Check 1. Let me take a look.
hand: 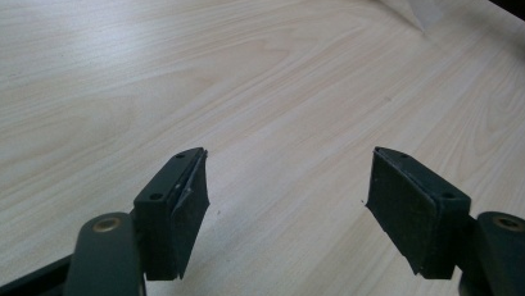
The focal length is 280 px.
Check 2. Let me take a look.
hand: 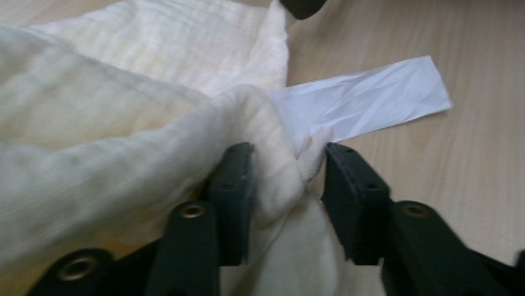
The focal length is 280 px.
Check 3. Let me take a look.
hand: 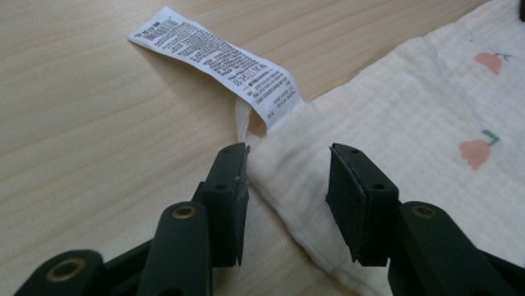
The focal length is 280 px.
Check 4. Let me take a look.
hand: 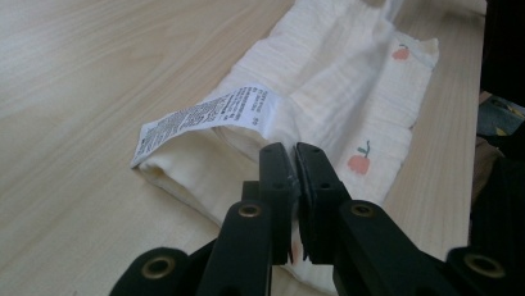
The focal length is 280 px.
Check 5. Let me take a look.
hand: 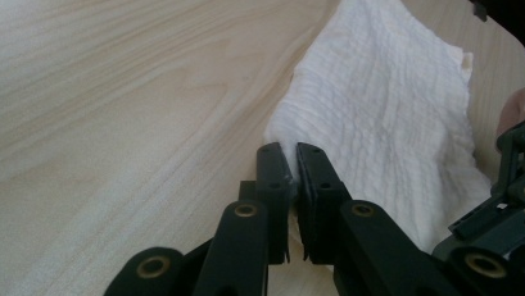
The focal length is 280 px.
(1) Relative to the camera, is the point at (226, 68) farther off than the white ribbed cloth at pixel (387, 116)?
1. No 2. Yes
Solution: 1. No
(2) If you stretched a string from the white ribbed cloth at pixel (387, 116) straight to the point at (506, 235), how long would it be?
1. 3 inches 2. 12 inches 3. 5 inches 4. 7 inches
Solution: 3. 5 inches
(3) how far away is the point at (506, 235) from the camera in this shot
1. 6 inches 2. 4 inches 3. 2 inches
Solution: 2. 4 inches
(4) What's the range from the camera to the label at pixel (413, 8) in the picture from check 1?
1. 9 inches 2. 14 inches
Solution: 2. 14 inches
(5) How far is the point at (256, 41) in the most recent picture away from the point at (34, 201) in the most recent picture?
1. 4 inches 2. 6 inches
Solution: 2. 6 inches
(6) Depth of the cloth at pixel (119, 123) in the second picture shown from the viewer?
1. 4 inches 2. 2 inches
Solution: 1. 4 inches
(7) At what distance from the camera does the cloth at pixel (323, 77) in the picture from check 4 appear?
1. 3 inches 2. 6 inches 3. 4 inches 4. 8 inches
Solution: 4. 8 inches
